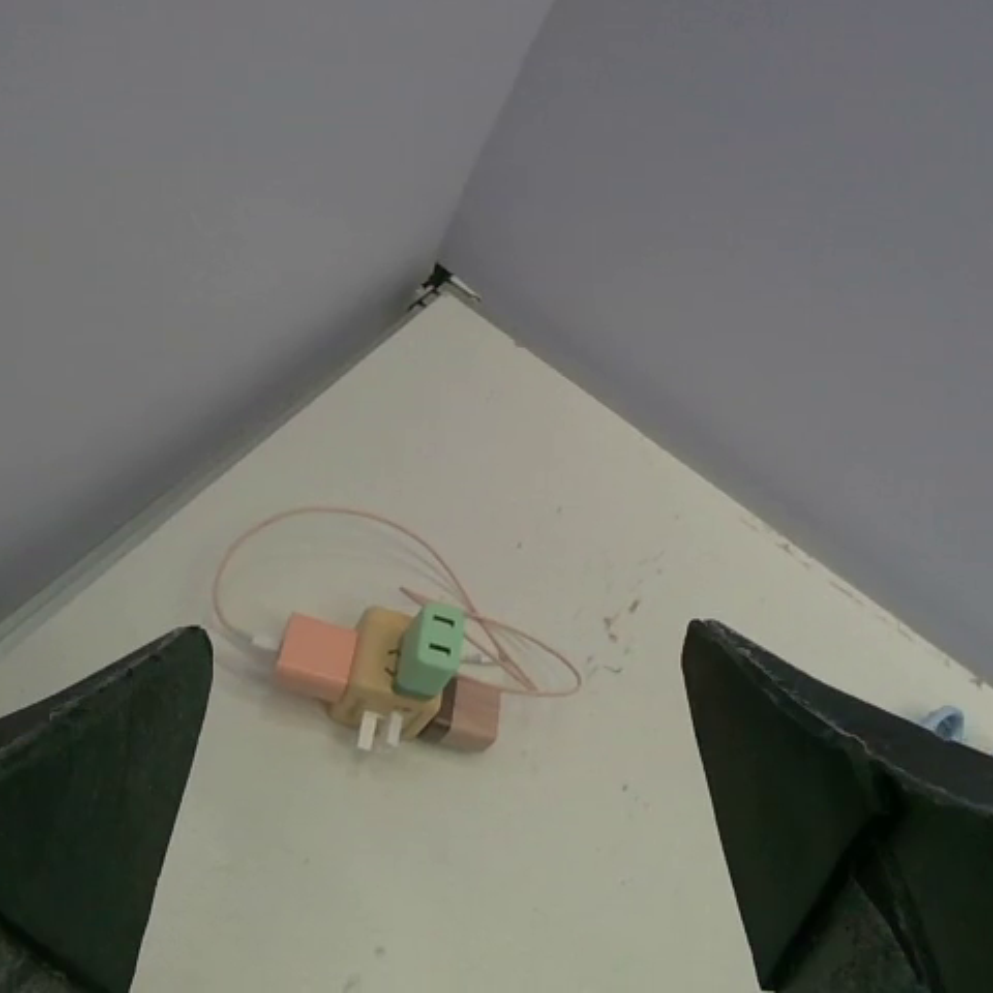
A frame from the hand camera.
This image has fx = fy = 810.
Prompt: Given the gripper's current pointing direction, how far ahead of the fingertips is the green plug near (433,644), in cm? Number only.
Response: 15.6

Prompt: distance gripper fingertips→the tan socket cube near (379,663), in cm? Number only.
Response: 33.4

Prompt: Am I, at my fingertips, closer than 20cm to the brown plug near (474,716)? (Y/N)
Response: N

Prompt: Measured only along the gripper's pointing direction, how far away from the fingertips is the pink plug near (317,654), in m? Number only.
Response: 0.165

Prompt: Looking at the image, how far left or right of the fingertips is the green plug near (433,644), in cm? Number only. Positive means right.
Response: -2.3

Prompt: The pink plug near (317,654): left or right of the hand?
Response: left

